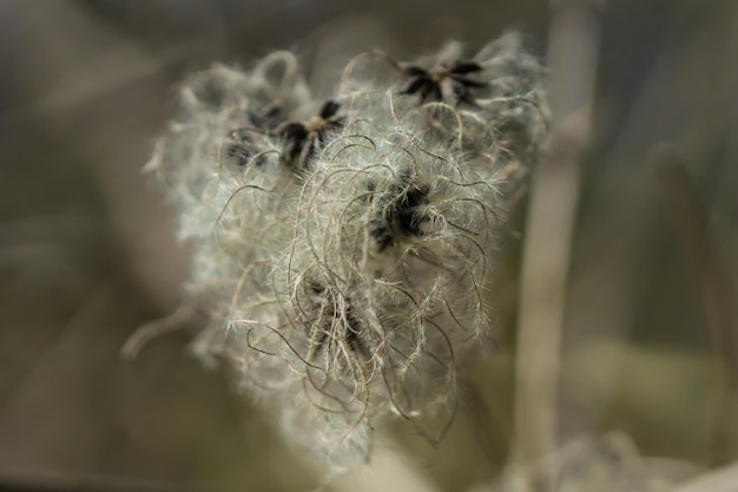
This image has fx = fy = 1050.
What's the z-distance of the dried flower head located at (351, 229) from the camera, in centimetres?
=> Around 11.2 centimetres.
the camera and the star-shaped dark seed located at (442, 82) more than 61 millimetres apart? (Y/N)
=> Y.
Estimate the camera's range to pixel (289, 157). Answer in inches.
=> Around 4.5 inches.
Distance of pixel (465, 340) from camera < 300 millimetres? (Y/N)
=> Y.
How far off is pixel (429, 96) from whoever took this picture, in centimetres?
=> Around 12.0 centimetres.
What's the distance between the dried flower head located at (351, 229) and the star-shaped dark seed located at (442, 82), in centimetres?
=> Around 2.1 centimetres.
